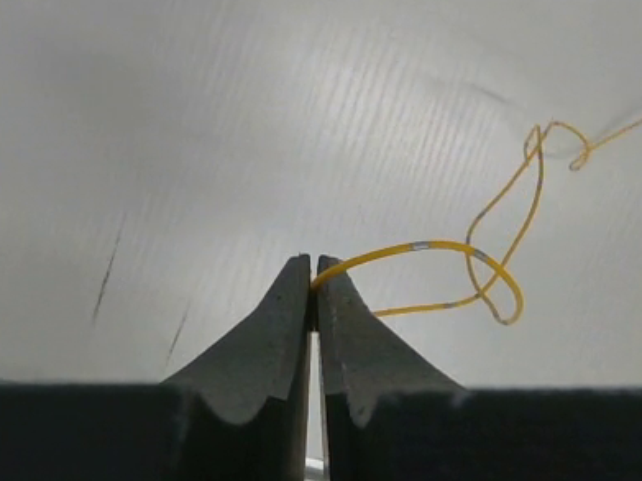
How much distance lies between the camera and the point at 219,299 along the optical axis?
12.34 inches

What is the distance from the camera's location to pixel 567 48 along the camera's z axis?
295 millimetres

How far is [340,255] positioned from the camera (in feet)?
1.03

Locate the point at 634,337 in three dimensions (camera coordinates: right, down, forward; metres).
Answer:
(0.169, 0.052, 0.351)

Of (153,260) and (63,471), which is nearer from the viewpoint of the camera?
(63,471)

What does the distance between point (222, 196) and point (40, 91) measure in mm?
91

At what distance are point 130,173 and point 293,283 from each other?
0.616 feet

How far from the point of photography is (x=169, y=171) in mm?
290

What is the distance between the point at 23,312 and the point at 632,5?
1.049 ft

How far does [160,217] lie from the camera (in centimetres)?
29.7

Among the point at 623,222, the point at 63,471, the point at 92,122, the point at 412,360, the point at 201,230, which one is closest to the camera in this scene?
the point at 63,471

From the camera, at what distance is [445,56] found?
0.949 feet

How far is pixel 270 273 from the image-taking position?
31.1cm

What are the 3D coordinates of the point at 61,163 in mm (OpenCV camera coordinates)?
(-115, -34, 283)

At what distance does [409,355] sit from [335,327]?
0.01 metres

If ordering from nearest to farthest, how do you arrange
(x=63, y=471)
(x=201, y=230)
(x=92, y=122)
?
(x=63, y=471) < (x=92, y=122) < (x=201, y=230)

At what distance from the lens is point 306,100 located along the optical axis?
0.29 metres

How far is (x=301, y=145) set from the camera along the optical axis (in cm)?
29.4

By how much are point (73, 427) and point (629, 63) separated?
0.33m

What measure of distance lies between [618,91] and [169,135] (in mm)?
213

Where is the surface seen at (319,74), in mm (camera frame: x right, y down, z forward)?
(-1, -74, 285)

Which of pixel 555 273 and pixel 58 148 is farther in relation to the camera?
pixel 555 273

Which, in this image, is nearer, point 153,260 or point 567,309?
point 153,260
